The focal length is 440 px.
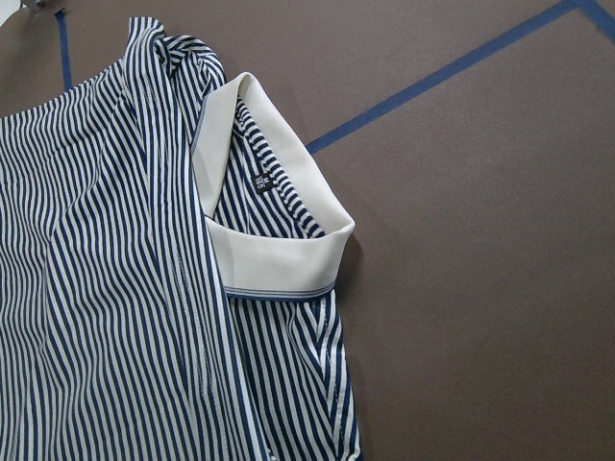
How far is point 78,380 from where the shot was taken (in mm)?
315

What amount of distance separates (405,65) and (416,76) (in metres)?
0.013

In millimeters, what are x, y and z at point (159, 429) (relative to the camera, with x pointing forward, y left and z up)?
(278, 94, -126)

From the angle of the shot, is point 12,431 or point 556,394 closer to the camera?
point 556,394

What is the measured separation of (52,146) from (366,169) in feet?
1.003

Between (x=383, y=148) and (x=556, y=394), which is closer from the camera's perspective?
(x=556, y=394)

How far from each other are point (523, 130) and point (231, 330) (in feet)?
0.695

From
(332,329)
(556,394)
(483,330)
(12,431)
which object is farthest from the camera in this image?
(12,431)

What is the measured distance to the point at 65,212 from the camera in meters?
0.366

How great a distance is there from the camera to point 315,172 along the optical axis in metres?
0.298

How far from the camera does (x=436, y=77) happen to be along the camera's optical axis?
29.8cm

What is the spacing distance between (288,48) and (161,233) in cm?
17.9

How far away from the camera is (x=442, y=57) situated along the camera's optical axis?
0.301 metres

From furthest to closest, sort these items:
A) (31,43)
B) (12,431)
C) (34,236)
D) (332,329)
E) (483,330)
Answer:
(31,43) > (34,236) > (12,431) > (332,329) > (483,330)

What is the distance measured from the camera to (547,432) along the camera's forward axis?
0.679 ft

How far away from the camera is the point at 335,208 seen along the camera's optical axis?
0.273 m

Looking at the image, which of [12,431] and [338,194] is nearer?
[338,194]

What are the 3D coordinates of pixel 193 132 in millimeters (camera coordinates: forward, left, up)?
(365, 95, 80)

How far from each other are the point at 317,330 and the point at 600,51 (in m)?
0.234

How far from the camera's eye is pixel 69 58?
0.477m

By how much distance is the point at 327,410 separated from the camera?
0.241m

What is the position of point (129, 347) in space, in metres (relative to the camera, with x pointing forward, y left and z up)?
(0.304, 0.123, -0.081)

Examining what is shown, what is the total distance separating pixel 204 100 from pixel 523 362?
0.940 ft
